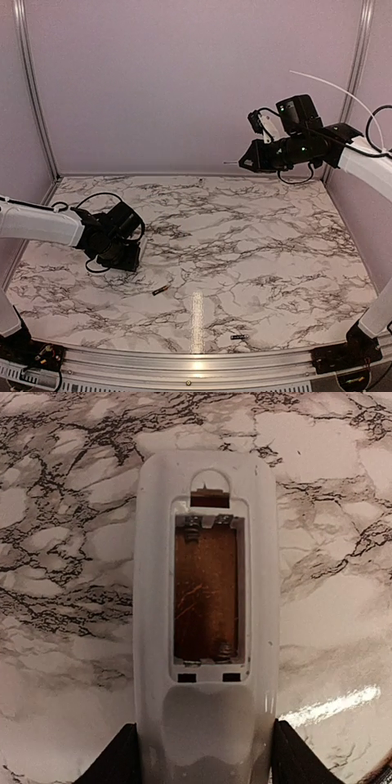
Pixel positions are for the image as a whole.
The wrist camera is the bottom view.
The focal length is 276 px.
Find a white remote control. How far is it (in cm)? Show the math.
Position in the image: (206, 498)
Endpoints: (134, 617), (278, 617)
Size in pixels = 278 − 134 = 144 px
Physical size ≈ 4.6 cm
Distance from the camera = focal length × physical size ÷ size in pixels = 276 × 4.6 ÷ 144 = 8.8 cm
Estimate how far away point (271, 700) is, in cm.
8.4
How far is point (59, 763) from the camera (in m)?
0.112
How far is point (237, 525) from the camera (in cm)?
8.8
